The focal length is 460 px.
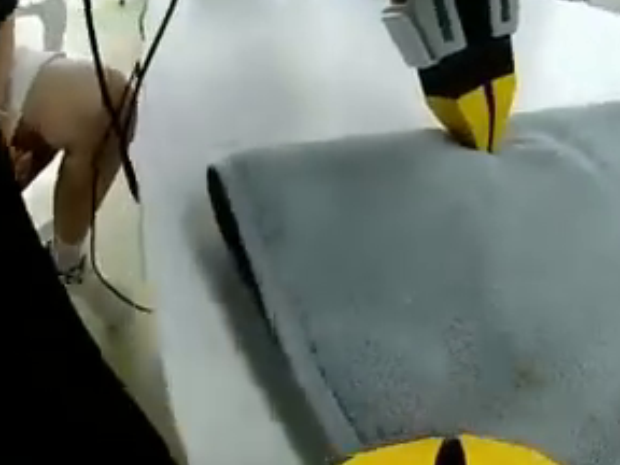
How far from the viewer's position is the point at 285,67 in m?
0.32

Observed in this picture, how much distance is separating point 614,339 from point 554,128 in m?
0.16

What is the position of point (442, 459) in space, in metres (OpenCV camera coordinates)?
(0.028, 0.054, 0.094)

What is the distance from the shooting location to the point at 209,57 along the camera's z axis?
324 mm

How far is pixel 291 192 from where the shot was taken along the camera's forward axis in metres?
0.18

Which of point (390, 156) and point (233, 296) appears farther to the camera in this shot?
point (390, 156)

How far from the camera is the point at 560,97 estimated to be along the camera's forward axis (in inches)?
12.94

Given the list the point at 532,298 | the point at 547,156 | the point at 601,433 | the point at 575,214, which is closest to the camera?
the point at 601,433

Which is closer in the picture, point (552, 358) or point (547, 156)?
point (552, 358)

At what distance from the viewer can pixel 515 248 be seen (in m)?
0.17

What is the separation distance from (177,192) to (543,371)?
0.568 feet

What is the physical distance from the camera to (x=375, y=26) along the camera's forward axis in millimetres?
401

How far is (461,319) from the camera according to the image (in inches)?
5.73

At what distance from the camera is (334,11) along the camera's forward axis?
0.43 m

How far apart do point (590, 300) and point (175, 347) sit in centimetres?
15.8

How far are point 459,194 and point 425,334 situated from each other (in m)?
0.08

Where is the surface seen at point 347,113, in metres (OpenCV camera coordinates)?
(0.021, -0.073, 0.272)

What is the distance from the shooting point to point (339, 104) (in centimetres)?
27.9

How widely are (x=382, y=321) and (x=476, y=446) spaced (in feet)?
0.19

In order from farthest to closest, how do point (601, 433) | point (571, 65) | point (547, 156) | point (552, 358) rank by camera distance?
point (571, 65) > point (547, 156) > point (552, 358) > point (601, 433)

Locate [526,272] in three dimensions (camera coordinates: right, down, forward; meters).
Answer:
(0.084, 0.016, 0.163)

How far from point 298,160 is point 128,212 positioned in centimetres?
126.3

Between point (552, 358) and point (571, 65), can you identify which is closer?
point (552, 358)
